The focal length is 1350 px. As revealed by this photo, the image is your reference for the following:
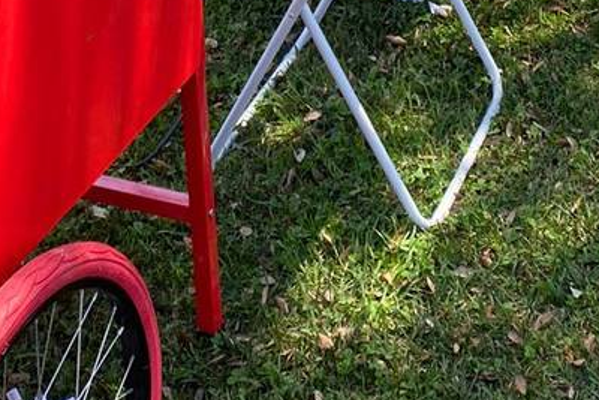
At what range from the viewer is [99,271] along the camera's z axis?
2.09 metres

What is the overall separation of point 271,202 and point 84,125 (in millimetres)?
1192

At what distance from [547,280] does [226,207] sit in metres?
0.78

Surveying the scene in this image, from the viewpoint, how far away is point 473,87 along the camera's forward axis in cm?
363

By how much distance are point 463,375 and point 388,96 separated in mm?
990

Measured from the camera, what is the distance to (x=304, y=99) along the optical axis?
3.60m

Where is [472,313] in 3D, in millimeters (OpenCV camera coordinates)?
(376, 247, 2979)

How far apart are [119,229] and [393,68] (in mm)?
936

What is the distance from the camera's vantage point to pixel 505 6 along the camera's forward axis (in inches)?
154

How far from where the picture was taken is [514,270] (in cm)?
308

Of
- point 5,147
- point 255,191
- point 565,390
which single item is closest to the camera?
point 5,147

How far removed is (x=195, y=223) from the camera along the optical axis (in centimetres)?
276

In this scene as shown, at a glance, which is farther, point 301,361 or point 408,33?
point 408,33

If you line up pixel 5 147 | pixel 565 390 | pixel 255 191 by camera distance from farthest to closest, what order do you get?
pixel 255 191, pixel 565 390, pixel 5 147

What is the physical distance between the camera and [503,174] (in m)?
3.35

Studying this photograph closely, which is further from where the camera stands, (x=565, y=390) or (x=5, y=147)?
(x=565, y=390)

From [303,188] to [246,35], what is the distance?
73 cm

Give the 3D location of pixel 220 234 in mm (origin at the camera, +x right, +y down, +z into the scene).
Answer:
(-187, 81, 3204)

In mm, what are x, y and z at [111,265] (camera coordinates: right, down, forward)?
(-296, 104, 2121)

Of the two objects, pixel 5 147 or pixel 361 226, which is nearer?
pixel 5 147

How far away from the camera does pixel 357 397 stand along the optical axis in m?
2.79

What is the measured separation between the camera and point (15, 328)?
1.87m

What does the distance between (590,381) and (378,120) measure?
3.28 feet
